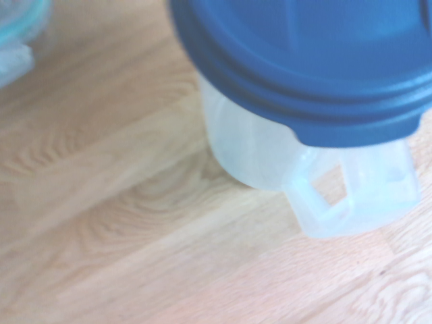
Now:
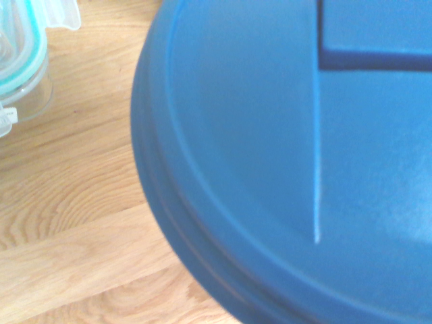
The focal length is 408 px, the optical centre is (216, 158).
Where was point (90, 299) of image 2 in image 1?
[124, 193]
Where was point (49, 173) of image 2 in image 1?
[67, 100]
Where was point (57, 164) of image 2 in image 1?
[72, 91]
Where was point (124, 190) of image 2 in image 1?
[133, 105]
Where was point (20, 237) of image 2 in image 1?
[55, 155]
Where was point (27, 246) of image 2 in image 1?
[63, 161]
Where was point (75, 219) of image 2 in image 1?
[98, 133]
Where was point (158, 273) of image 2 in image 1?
[175, 166]
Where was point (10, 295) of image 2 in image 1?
[58, 199]
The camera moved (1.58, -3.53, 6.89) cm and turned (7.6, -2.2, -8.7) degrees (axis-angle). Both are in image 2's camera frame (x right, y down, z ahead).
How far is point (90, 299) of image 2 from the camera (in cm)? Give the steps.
In image 1: (124, 193)
Lens distortion: small
With the camera's turn undone = (124, 193) rotated by (-7.6, 2.2, 8.7) degrees = (130, 234)
Parallax in y = 234 - 299 = -65 px
Pixels from centre = 234 - 158 = 76 px
Depth = (focal length · move down - pixels from centre · move ahead) / parallax = (408 · (-3.53) - 76 · 6.89) / (-65) = (-1440.24 - 523.64) / (-65) = -1963.88 / (-65) = 30.2 cm
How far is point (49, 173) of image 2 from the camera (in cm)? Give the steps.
In image 1: (67, 100)
Lens distortion: small
With the camera's turn undone = (67, 100) rotated by (-7.6, 2.2, 8.7) degrees = (92, 135)
Parallax in x = 92 - 49 = 43 px
Pixels from centre = 92 - 216 = -124 px
Depth = (focal length · move right - pixels from centre · move ahead) / parallax = (408 · 1.58 - (-124) · 6.89) / 43 = (644.64 - (-854.36)) / 43 = 1499 / 43 = 34.9 cm
